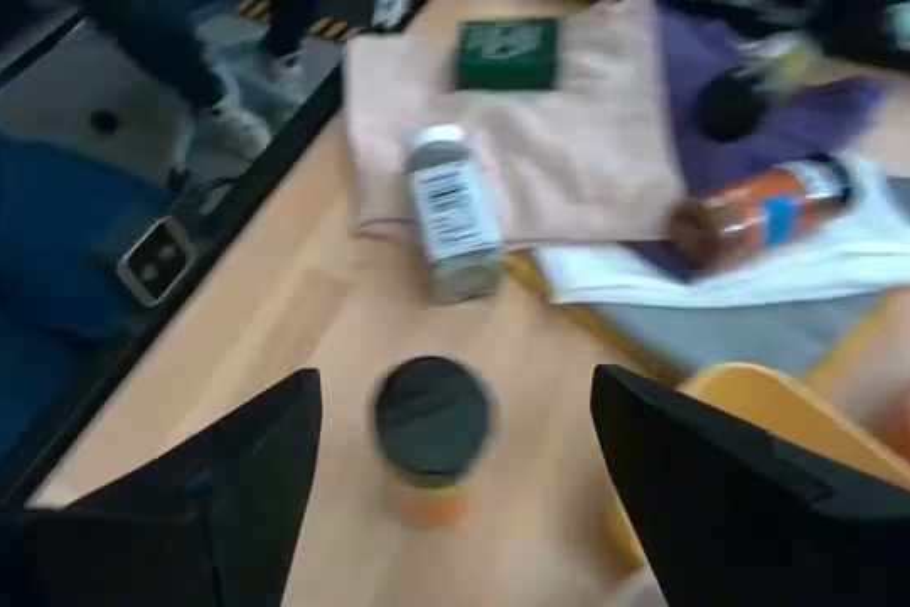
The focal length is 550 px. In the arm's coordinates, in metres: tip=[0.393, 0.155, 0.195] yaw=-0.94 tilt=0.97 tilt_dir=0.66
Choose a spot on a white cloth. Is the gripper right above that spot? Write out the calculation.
White cloth: at (870, 253)
Going straight down, the gripper lands at: (433, 572)
Gap right in the picture ~ 0.261 m
Gap up in the picture ~ 0.165 m
Picture right, in the arm's axes = (cos(yaw), sin(yaw)) = (cos(-0.94), sin(-0.94)) = (0.590, -0.808)
Picture up, in the arm's axes = (-sin(yaw), cos(yaw)) = (0.808, 0.590)
Move = gap right * picture right + gap up * picture up = 0.261 * (0.590, -0.808) + 0.165 * (0.808, 0.590) = (0.287, -0.114) m
Target = tip + move = (0.393, 0.155) + (0.287, -0.114) = (0.680, 0.041) m
Length of the move = sqrt(0.287**2 + (-0.114)**2) = 0.309 m
Lined up (within 0.02 m)? 0.309 >= 0.02, so no
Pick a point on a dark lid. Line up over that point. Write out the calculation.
Dark lid: at (432, 405)
Going straight down, the gripper lands at: (433, 572)
Gap right in the picture ~ -0.002 m
Gap up in the picture ~ 0.035 m
Picture right, in the arm's axes = (cos(yaw), sin(yaw)) = (cos(-0.94), sin(-0.94)) = (0.590, -0.808)
Picture up, in the arm's axes = (-sin(yaw), cos(yaw)) = (0.808, 0.590)
Move = gap right * picture right + gap up * picture up = -0.002 * (0.590, -0.808) + 0.035 * (0.808, 0.590) = (0.027, 0.022) m
Target = tip + move = (0.393, 0.155) + (0.027, 0.022) = (0.420, 0.177) m
Length of the move = sqrt(0.027**2 + 0.022**2) = 0.035 m
Lined up before moving (within 0.02 m)? 0.035 >= 0.02, so no
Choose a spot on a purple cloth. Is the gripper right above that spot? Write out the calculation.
Purple cloth: at (814, 125)
Going straight down, the gripper lands at: (433, 572)
Gap right in the picture ~ 0.273 m
Gap up in the picture ~ 0.275 m
Picture right, in the arm's axes = (cos(yaw), sin(yaw)) = (cos(-0.94), sin(-0.94)) = (0.590, -0.808)
Picture up, in the arm's axes = (-sin(yaw), cos(yaw)) = (0.808, 0.590)
Move = gap right * picture right + gap up * picture up = 0.273 * (0.590, -0.808) + 0.275 * (0.808, 0.590) = (0.383, -0.058) m
Target = tip + move = (0.393, 0.155) + (0.383, -0.058) = (0.776, 0.097) m
Length of the move = sqrt(0.383**2 + (-0.058)**2) = 0.387 m
Lined up (within 0.02 m)? 0.387 >= 0.02, so no
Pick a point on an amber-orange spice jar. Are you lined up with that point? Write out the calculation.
Amber-orange spice jar: at (728, 225)
Going straight down, the gripper lands at: (433, 572)
Gap right in the picture ~ 0.169 m
Gap up in the picture ~ 0.167 m
Picture right, in the arm's axes = (cos(yaw), sin(yaw)) = (cos(-0.94), sin(-0.94)) = (0.590, -0.808)
Picture up, in the arm's axes = (-sin(yaw), cos(yaw)) = (0.808, 0.590)
Move = gap right * picture right + gap up * picture up = 0.169 * (0.590, -0.808) + 0.167 * (0.808, 0.590) = (0.235, -0.038) m
Target = tip + move = (0.393, 0.155) + (0.235, -0.038) = (0.628, 0.117) m
Length of the move = sqrt(0.235**2 + (-0.038)**2) = 0.238 m
Lined up (within 0.02 m)? 0.238 >= 0.02, so no
